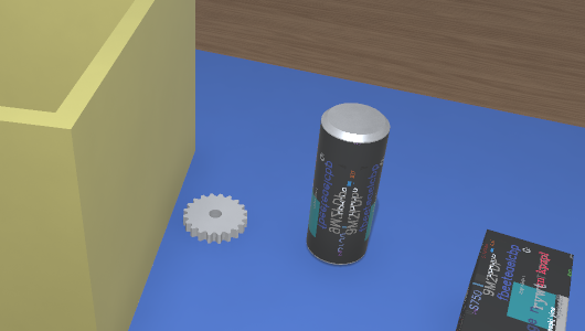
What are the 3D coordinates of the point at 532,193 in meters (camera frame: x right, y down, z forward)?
(0.236, 0.028, 0.712)

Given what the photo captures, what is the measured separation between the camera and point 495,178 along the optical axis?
2.390 feet

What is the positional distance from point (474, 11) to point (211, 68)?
2.043 m

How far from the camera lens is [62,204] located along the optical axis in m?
0.386

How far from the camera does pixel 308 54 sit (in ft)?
7.626

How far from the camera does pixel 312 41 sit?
2.405m

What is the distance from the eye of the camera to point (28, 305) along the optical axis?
0.439 meters

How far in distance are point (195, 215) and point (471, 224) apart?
0.837ft

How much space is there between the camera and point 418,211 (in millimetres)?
676

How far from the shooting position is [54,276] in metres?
0.421

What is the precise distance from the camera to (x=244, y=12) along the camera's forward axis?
8.374 feet

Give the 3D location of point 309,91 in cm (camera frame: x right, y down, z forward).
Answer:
(2.0, -8.8, 84.2)

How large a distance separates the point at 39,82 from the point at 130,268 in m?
0.264

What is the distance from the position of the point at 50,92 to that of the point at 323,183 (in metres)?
0.305
